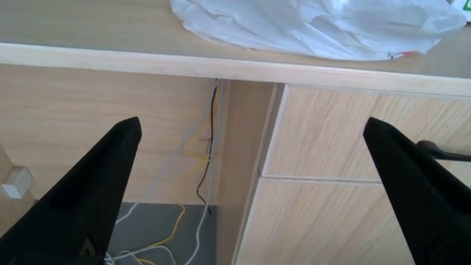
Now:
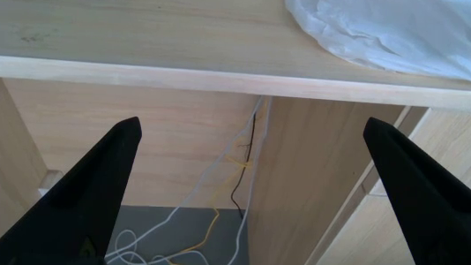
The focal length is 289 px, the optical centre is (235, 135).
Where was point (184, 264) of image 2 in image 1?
[149, 259]
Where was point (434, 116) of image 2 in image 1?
[294, 92]
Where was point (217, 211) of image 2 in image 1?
[183, 207]
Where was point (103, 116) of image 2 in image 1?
[62, 110]
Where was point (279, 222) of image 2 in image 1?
[226, 214]
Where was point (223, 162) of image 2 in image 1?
[186, 157]
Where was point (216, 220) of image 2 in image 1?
[182, 215]
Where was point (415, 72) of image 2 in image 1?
[266, 49]
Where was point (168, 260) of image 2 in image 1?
[134, 255]
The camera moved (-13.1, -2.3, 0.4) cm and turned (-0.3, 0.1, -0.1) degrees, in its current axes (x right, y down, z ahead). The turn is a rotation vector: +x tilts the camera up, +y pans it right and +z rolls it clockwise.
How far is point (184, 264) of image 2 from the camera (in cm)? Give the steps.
In image 1: (149, 259)
Lens distortion: small
Without the rotation = (149, 259) rotated by (0.3, -0.1, 0.1) degrees = (148, 257)
Disparity in x = 148 - 184 = -36 px
Pixels from centre = 148 - 235 = -87 px
Depth = (focal length · move right - pixels from centre · move ahead) / disparity = (289 · (-13.1) - (-87) · 0.4) / (-36) = (-3785.9 - (-34.8)) / (-36) = -3751.1 / (-36) = 104.2 cm
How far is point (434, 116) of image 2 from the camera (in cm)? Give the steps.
In image 1: (294, 92)
Lens distortion: small
Without the rotation = (294, 92) rotated by (0.3, -0.1, 0.1) degrees = (294, 91)
Disparity in x = 294 - 434 = -140 px
Pixels from centre = 294 - 235 = 59 px
Depth = (focal length · move right - pixels from centre · move ahead) / disparity = (289 · (-13.1) - 59 · 0.4) / (-140) = (-3785.9 - 23.6) / (-140) = -3809.5 / (-140) = 27.2 cm
